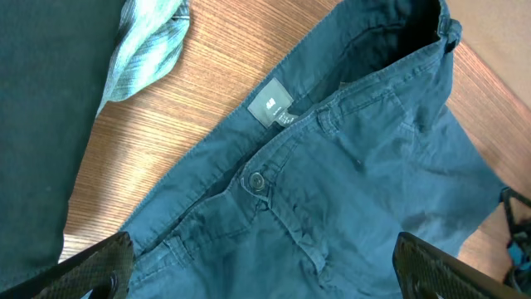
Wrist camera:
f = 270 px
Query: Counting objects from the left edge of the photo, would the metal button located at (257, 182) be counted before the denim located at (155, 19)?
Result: no
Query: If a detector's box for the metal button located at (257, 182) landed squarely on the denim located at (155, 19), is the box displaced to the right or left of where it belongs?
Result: left
